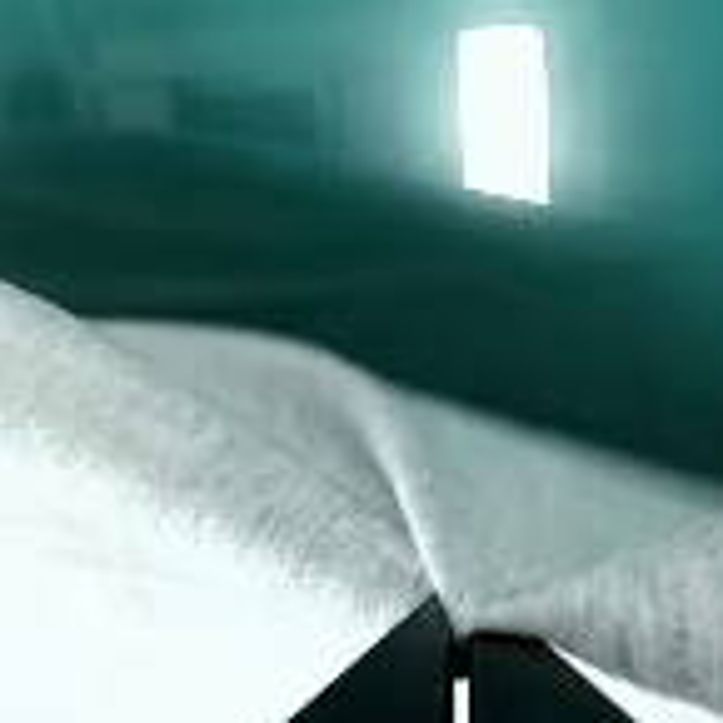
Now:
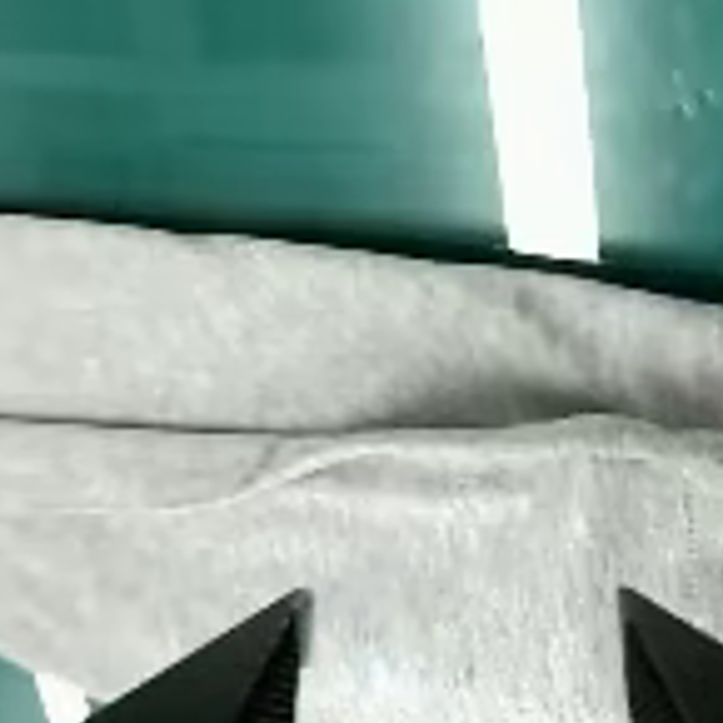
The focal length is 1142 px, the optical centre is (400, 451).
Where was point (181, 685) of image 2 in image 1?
on the gripper
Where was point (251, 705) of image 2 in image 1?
on the gripper
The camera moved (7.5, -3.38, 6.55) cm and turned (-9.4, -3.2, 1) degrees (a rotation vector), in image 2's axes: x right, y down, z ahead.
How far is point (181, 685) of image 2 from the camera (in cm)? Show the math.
Same point in image 1: it moves with the camera, so can't triangulate
Depth by eye ≈ 13.3 cm
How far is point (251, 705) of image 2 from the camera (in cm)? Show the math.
Same point in image 1: it moves with the camera, so can't triangulate
Depth by eye ≈ 13.6 cm
